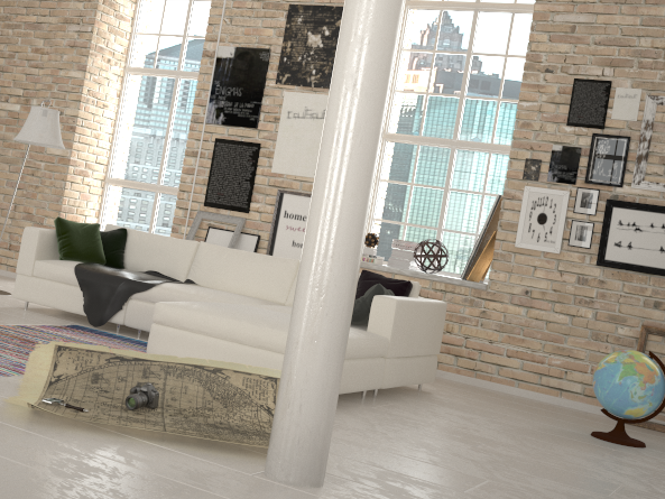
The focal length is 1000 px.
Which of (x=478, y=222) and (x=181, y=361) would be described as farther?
(x=478, y=222)

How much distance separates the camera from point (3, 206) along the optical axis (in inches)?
425

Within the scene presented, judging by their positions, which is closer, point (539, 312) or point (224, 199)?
point (539, 312)

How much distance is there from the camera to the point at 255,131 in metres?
9.55

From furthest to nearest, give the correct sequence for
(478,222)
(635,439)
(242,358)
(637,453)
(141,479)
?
(478,222) > (635,439) > (637,453) > (242,358) > (141,479)

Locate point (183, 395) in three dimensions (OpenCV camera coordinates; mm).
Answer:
(-765, 744, 5105)

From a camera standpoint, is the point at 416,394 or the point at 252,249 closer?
the point at 416,394

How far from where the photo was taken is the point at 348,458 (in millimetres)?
4631

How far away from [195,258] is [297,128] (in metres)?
1.85

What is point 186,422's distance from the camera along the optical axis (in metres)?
4.71

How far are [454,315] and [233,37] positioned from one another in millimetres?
3482

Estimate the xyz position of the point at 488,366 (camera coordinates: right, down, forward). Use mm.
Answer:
(1274, 957, 8493)

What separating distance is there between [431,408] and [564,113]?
3009 mm

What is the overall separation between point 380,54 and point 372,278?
12.0 ft

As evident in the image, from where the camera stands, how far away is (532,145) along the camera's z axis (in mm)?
8470

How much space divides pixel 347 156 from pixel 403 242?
5338mm

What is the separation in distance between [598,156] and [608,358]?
207 centimetres

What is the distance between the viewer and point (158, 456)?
3.95 m

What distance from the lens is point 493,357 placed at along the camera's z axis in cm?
848

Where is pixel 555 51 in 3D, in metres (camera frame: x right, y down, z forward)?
(1.84, -1.65, 8.43)

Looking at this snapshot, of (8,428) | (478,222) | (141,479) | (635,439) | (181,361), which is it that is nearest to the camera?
(141,479)

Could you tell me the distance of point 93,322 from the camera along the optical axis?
7.57 metres

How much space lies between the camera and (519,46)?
9272mm
